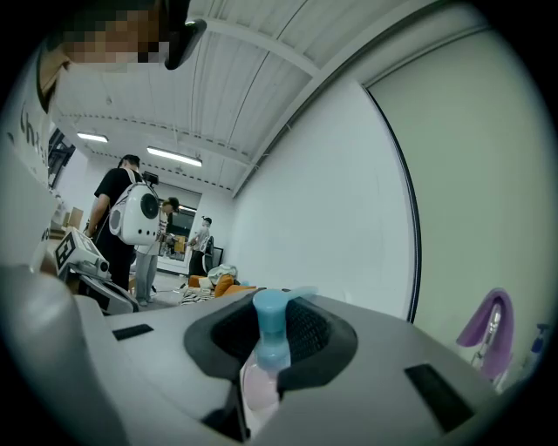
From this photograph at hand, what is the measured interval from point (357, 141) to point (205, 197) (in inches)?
149.10

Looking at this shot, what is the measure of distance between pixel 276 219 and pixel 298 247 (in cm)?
42.6

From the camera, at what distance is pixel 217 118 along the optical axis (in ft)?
4.963

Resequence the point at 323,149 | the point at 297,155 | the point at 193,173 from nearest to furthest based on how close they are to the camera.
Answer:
the point at 323,149 → the point at 297,155 → the point at 193,173

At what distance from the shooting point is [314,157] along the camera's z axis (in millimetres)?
887

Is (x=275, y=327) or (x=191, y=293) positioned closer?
(x=275, y=327)

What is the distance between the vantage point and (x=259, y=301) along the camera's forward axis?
0.291 ft

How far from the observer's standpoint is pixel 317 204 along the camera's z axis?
739 mm

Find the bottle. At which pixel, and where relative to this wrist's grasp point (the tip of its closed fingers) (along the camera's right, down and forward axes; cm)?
(268, 331), offset (0.1, 3.1, -2.2)

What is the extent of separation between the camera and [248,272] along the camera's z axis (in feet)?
4.645

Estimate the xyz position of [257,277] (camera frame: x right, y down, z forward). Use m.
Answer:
(-0.175, 0.516, 1.187)

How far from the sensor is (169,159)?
249.6 centimetres

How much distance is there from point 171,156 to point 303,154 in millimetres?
2435

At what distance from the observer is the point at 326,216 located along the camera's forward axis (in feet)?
2.160

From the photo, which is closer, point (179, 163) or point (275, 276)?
point (275, 276)

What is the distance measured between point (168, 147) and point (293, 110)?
2.496m

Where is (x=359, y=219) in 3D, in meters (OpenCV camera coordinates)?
(0.344, -0.017, 0.487)

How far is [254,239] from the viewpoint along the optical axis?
1.538 meters
